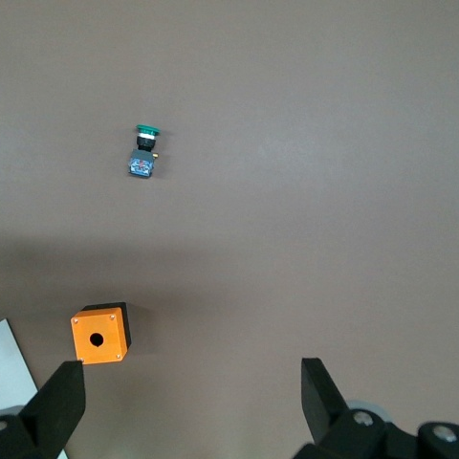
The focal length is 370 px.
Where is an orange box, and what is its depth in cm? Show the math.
Position in the image: (101, 330)
Edge pixels: (73, 337), (128, 330)
Span in pixels = sqrt((128 - 73)^2 + (337 - 330)^2) = 55 px
True span: about 8.6 cm
Depth = focal length * true span / span in pixels = 370 * 8.6 / 55 = 57.9 cm
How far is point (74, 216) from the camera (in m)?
0.62
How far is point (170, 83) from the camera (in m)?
0.59
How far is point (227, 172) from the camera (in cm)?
61.1
